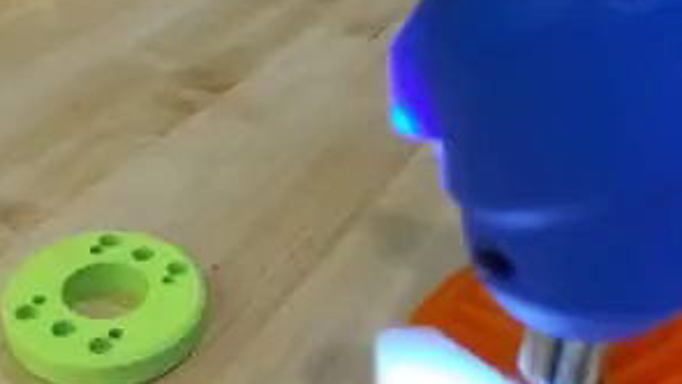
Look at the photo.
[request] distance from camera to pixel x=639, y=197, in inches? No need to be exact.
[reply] 4 in.
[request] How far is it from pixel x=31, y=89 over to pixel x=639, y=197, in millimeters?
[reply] I'd say 512 mm.
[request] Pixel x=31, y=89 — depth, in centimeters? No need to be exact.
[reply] The camera is 55 cm from pixel x=31, y=89.
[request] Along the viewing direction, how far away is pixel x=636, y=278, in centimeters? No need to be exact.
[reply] Looks like 10 cm.
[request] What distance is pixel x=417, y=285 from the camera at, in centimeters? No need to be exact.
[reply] 43 cm or so.
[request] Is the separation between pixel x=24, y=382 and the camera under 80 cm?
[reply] Yes.
